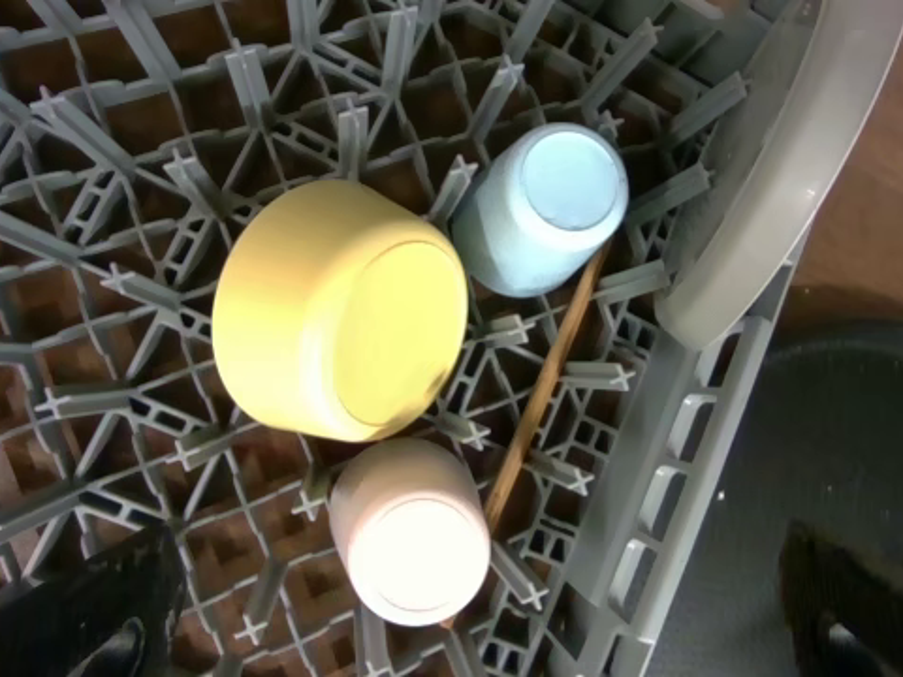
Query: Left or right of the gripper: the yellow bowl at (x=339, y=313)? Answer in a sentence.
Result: To reach the yellow bowl at (x=339, y=313), the hand has to go left.
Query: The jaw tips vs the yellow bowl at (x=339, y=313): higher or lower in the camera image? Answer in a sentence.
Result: The jaw tips are lower in the camera image.
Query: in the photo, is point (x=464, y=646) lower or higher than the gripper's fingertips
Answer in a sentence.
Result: In the photo, point (x=464, y=646) appears lower than the gripper's fingertips.
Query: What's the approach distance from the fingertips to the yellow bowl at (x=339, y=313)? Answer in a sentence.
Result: The gripper's remaining advance to be level with the yellow bowl at (x=339, y=313) is 136 mm.
